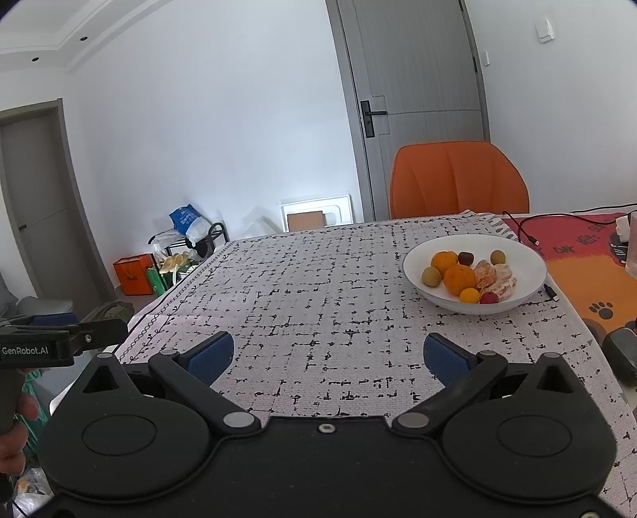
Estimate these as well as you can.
Out of the red mat at (x=577, y=255) and the orange chair at (x=458, y=179), which is closer in?
Answer: red mat
Out of the spot at pixel (x=200, y=134) and the white bowl at (x=530, y=263), which is closer in?
Answer: white bowl at (x=530, y=263)
Out of the spot at pixel (x=304, y=173) and the spot at pixel (x=409, y=240), which is closer in?
Answer: spot at pixel (x=409, y=240)
Out of the spot at pixel (x=505, y=97) and the spot at pixel (x=301, y=159), which is closer in?
Answer: spot at pixel (x=505, y=97)
